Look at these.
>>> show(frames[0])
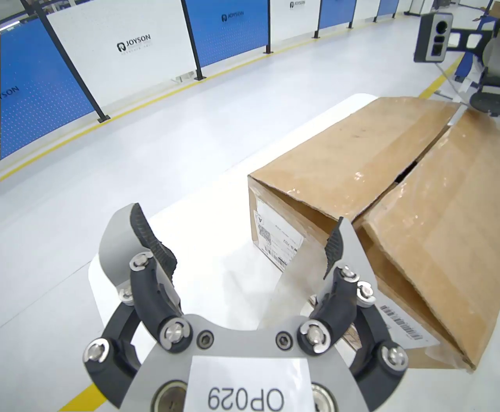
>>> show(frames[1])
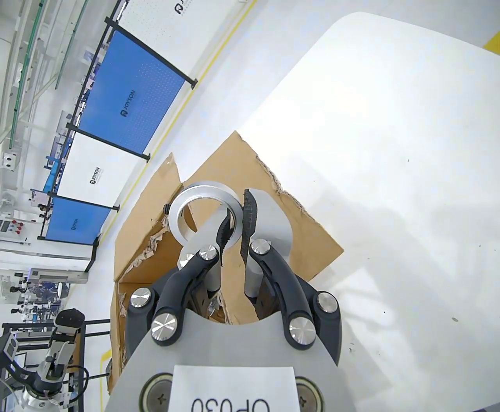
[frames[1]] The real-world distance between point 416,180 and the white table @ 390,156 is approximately 0.05 metres.
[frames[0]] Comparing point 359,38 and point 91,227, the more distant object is point 359,38.
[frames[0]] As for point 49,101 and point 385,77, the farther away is point 385,77.
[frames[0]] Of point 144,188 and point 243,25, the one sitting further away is point 243,25.
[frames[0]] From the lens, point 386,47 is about 2.87 metres away.
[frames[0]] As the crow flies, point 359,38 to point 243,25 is 2.32 metres.
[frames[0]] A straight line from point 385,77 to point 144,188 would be 3.10 metres long.
